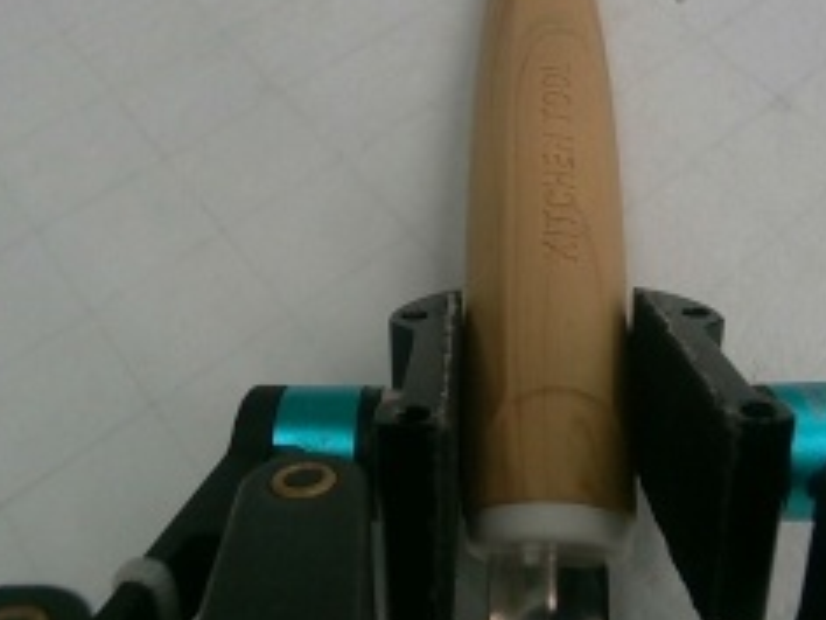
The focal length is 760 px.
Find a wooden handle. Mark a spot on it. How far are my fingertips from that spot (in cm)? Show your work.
Where the fingertips would meet: at (528, 372), depth ~ 11.2 cm
Wooden handle: at (544, 380), depth ~ 8.5 cm
Forward = object depth - fingertip depth = 8.5 - 11.2 = -2.7 cm
Right of the fingertips ~ 0.0 cm
Down from the fingertips ~ -0.1 cm
Distance = sqrt(forward**2 + right**2 + down**2) = sqrt((-2.7)**2 + 0.0**2 + (-0.1)**2) = 2.7 cm
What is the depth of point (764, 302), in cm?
12.1
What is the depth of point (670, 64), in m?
0.144
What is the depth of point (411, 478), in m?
0.069
